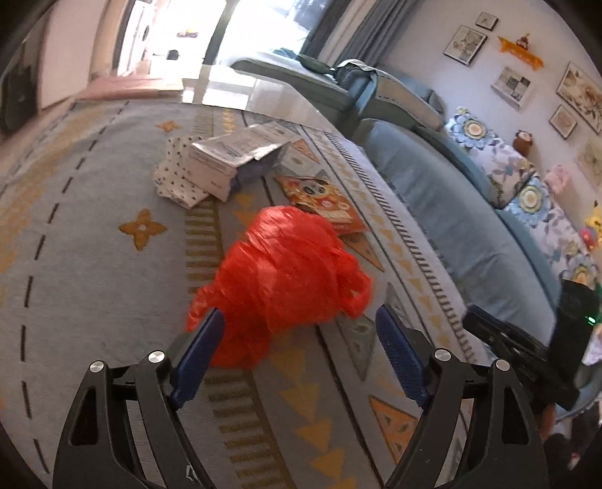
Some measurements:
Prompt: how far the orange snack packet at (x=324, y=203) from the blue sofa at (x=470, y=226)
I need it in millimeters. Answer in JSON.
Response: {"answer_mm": 722}

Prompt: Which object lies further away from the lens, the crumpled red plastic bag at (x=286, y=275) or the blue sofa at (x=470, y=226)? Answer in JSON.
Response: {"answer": "blue sofa"}

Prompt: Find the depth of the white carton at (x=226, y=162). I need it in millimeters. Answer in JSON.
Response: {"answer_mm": 183}

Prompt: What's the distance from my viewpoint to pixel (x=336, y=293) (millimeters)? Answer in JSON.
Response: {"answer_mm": 137}

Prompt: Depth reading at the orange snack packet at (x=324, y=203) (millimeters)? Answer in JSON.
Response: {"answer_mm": 264}

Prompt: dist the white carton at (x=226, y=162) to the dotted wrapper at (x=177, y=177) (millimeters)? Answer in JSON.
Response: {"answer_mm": 55}

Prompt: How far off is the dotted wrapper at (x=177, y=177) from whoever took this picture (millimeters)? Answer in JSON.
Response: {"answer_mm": 192}

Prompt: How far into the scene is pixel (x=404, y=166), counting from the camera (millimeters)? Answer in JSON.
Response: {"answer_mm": 912}

